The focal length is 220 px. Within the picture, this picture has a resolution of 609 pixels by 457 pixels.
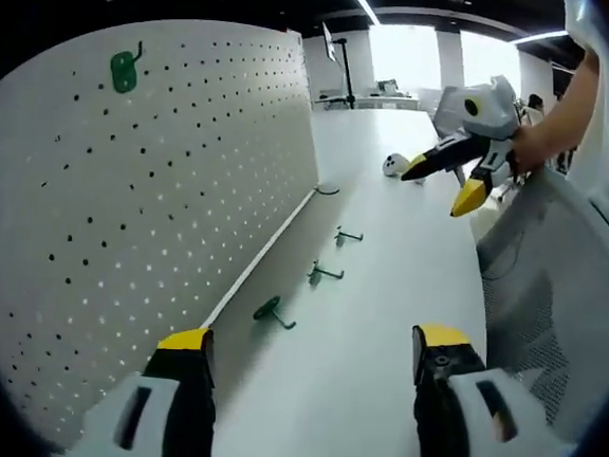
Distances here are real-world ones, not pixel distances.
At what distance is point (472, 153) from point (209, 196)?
35.2 cm

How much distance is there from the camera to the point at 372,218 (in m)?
0.410

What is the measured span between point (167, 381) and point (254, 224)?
0.979 ft

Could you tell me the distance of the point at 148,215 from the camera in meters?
0.181

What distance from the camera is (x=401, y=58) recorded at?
3681 mm

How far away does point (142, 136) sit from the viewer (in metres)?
0.157

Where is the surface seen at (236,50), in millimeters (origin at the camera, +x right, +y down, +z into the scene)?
(-97, -245, 226)

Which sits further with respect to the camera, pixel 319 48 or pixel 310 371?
pixel 319 48

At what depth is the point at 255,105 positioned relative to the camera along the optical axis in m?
0.293

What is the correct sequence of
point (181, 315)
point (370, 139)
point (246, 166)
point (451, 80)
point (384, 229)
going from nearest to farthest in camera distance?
1. point (181, 315)
2. point (246, 166)
3. point (384, 229)
4. point (370, 139)
5. point (451, 80)

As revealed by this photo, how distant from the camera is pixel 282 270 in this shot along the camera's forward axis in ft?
1.115

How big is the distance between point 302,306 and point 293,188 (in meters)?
0.241

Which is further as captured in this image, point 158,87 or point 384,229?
point 384,229

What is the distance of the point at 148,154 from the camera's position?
0.169 m

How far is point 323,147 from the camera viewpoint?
825 mm

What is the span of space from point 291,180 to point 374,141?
57.0 centimetres

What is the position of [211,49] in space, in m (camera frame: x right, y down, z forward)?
(-0.117, -0.220, 0.192)

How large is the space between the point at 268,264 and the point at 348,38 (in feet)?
19.187

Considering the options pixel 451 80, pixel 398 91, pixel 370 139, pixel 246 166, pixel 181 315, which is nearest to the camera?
pixel 181 315

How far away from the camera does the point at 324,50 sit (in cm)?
393.4

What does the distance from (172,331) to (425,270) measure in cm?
34.9

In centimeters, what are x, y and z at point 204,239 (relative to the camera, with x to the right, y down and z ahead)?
(-12.3, 1.4, 25.6)
